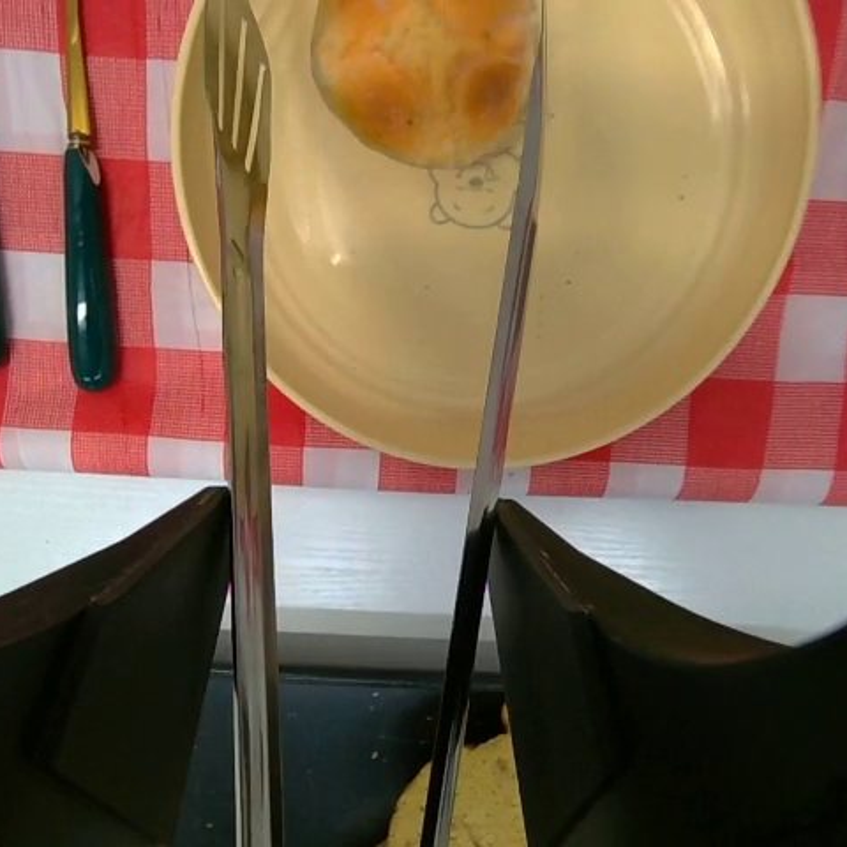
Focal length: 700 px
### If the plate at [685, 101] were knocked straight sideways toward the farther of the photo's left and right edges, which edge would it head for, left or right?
left

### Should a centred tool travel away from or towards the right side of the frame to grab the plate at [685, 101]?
towards

